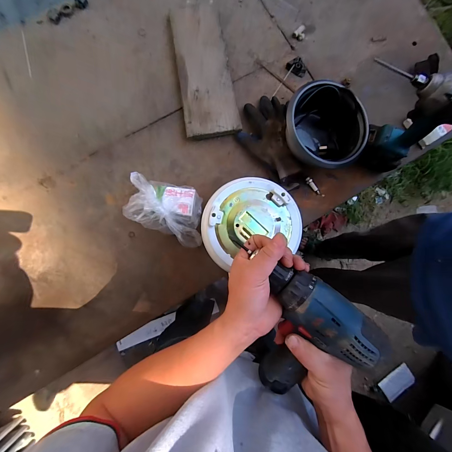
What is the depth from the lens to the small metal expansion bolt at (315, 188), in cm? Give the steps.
Edge pixels: (307, 177), (322, 196)
True size across the line of sight: about 6.2 cm
Size in pixels = sqrt((322 - 307)^2 + (196 - 177)^2) = 24 px
Focal length: about 240 px
Distance from the camera = focal length * true size / size in pixels = 240 * 6.2 / 24 = 62.0 cm
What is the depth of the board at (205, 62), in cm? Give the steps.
Edge pixels: (195, 4), (215, 136)
True size across the line of sight: about 33.2 cm
Size in pixels = sqrt((215 - 195)^2 + (136 - 4)^2) = 134 px
Distance from the camera = focal length * true size / size in pixels = 240 * 33.2 / 134 = 59.5 cm
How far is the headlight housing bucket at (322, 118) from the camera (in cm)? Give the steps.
Edge pixels: (327, 80), (327, 168)
True size across the line of sight: about 21.4 cm
Size in pixels = 168 - 80 = 88 px
Distance from the camera = focal length * true size / size in pixels = 240 * 21.4 / 88 = 58.4 cm
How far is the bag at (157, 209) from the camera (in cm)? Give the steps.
Edge pixels: (122, 213), (201, 236)
True size across the line of sight: about 18.5 cm
Size in pixels = sqrt((201 - 122)^2 + (236 - 213)^2) = 82 px
Distance from the camera = focal length * true size / size in pixels = 240 * 18.5 / 82 = 54.1 cm
